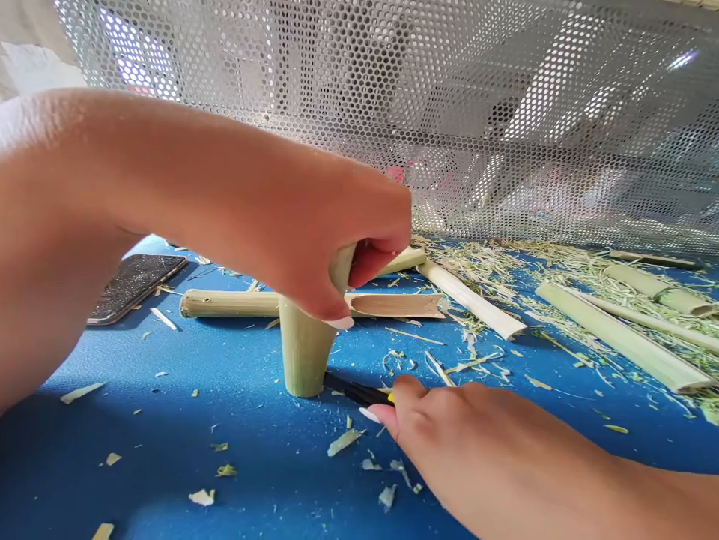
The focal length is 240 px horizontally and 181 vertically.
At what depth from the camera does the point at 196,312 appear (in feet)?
0.732

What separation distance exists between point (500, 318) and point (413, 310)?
0.095m

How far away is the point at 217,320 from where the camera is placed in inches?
9.53

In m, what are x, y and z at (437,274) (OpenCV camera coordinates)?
(0.116, 0.009, 0.364)

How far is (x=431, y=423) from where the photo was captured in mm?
114

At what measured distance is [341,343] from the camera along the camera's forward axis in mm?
237

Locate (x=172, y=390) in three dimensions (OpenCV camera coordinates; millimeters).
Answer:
(-140, 120, 171)

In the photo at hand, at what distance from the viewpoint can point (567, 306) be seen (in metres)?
0.353

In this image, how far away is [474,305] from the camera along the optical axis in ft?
1.006

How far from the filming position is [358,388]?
0.163 m

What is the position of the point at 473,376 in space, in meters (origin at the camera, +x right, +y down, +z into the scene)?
(0.103, 0.128, 0.224)

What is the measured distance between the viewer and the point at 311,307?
3.61 inches

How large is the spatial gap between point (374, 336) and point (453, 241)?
1.468 feet

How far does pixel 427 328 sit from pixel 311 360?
17.1 cm

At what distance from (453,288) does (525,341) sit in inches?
4.34

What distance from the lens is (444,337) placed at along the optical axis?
0.267m
